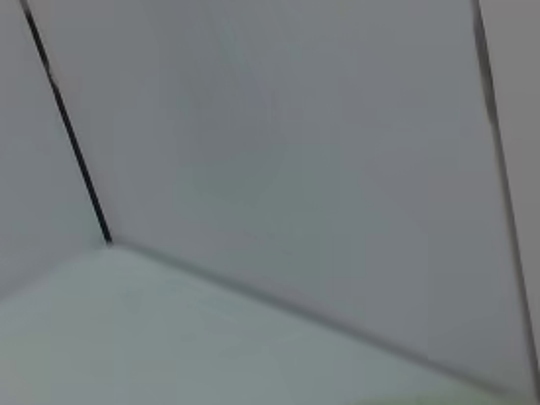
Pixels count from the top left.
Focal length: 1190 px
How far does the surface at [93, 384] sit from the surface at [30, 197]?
The Euclidean distance from the surface at [30, 197] to the surface at [93, 384] measures 7.1 in.

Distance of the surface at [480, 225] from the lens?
The surface at [480, 225] appears at a camera distance of 21.7 in.

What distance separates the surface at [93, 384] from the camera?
As far as I can tell, the surface at [93, 384] is 27.6 in from the camera.

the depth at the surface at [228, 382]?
The photo places the surface at [228, 382] at a depth of 26.3 in.

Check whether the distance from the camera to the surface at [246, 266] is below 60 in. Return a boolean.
True

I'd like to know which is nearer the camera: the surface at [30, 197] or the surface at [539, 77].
Out of the surface at [30, 197] and the surface at [539, 77], closest to the camera is the surface at [539, 77].

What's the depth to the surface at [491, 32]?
Seen from the camera, the surface at [491, 32] lies at a depth of 19.0 in.

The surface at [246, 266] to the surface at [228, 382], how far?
The real-world distance between the surface at [246, 266] and the surface at [228, 382] is approximately 3.7 in.

